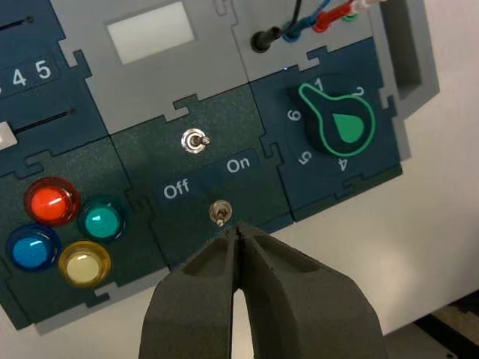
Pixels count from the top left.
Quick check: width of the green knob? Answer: 5.0 cm
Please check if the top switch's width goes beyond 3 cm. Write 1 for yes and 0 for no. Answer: 0
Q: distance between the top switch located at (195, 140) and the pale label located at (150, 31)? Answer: 7.4 cm
